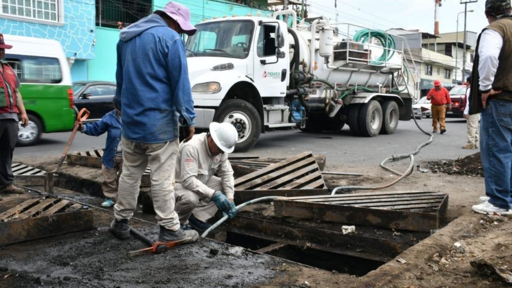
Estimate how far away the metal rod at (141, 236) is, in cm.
380.9
